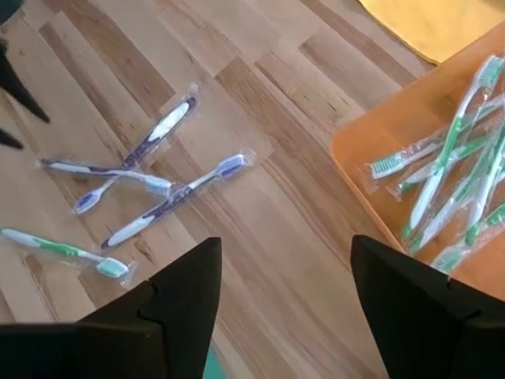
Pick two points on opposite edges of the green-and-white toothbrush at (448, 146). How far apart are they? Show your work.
Actual span ≈ 17.8 cm
Edges: (401, 232), (498, 57)
Span in the image = √((498 − 401)² + (232 − 57)²) = 200 px
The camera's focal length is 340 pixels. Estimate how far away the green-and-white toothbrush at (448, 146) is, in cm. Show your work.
Depth = focal length × actual span / span in the image = 340 × 17.8 / 200 = 30.3 cm
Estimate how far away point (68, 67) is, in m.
0.44
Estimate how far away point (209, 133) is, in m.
0.38
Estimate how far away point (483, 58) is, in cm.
31.1
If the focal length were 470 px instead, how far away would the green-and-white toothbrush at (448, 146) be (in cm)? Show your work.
Depth = focal length × actual span / span in the image = 470 × 17.8 / 200 = 41.8 cm
